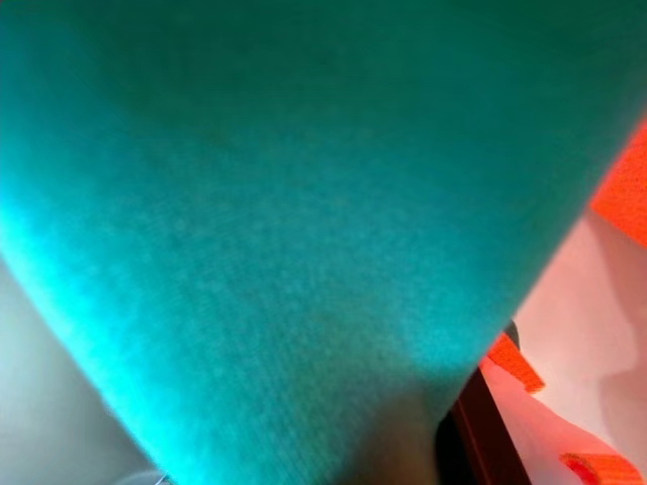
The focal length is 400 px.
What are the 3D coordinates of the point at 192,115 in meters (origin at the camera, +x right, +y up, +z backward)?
(-0.020, 0.020, -0.064)

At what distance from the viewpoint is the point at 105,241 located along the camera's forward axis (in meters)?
0.06

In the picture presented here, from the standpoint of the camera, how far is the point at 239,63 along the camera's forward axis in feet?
0.22

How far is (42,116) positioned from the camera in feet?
0.18

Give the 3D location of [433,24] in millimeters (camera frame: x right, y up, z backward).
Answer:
(21, 40, -73)

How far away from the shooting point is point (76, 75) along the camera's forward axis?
0.06m

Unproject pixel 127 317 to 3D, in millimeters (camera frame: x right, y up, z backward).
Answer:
(-29, -12, -60)

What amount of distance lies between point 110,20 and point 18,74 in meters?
0.02

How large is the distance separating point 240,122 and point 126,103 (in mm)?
17

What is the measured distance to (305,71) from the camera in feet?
0.23

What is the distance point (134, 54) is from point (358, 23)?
3.8 centimetres

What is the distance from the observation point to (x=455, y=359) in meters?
0.06

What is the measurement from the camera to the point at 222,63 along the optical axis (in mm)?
67

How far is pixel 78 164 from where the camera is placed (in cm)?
5.8

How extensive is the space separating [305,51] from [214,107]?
2.0 cm

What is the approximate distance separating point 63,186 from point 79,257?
0.034 ft

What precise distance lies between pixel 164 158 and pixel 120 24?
0.02 m

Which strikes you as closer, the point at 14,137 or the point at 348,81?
the point at 14,137

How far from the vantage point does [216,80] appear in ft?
0.22
